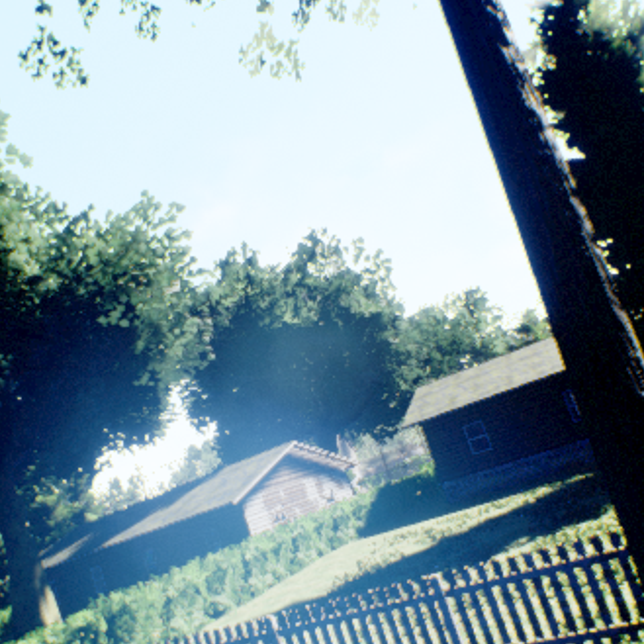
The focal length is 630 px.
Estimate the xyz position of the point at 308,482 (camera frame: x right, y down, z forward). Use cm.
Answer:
(-86, 935, 3484)

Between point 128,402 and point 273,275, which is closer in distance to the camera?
point 128,402

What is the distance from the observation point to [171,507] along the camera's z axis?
111 ft

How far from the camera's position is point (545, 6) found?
2968cm

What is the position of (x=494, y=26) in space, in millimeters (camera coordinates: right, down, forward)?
(1630, -2778, 6578)

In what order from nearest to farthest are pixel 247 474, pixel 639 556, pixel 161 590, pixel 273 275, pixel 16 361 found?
pixel 639 556, pixel 161 590, pixel 16 361, pixel 247 474, pixel 273 275

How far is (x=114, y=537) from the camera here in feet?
111

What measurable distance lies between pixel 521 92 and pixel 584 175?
23.3m

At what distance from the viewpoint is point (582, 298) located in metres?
5.72

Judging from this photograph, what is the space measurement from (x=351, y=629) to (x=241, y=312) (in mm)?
39546

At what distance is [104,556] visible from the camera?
34.9 m

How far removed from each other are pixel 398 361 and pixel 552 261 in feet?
138

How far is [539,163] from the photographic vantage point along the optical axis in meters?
6.12

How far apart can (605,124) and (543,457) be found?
14983 millimetres

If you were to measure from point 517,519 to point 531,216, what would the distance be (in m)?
15.8

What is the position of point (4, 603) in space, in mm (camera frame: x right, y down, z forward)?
(-24165, 21548, 43882)

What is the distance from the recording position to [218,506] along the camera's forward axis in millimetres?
28817

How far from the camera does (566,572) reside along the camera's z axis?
7161 millimetres

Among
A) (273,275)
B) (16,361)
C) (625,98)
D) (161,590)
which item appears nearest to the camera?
(161,590)

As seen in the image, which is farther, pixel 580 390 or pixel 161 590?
pixel 161 590

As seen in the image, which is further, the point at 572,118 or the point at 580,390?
the point at 572,118

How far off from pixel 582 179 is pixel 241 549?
20.4 metres

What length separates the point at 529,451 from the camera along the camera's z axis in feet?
102
